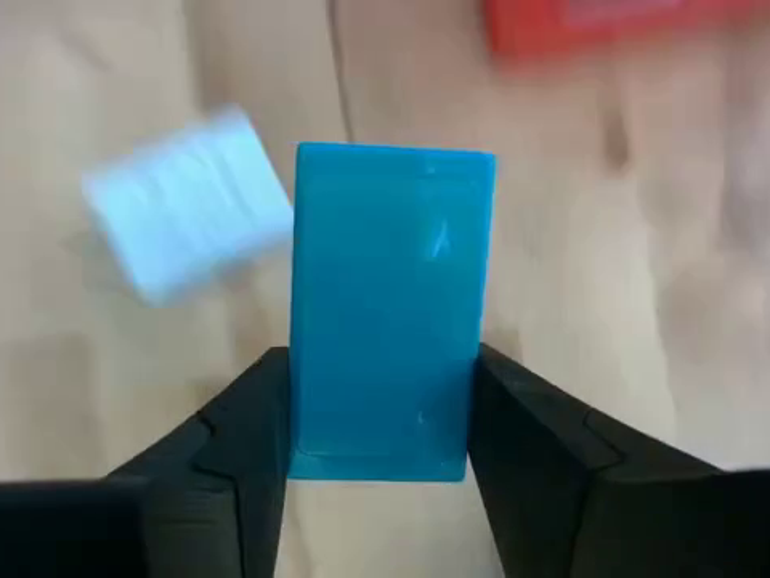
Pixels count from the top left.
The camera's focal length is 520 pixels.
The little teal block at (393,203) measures 3.5 centimetres across.
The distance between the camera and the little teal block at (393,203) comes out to 9.3 centimetres.
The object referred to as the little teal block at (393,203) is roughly 6.2 centimetres long.
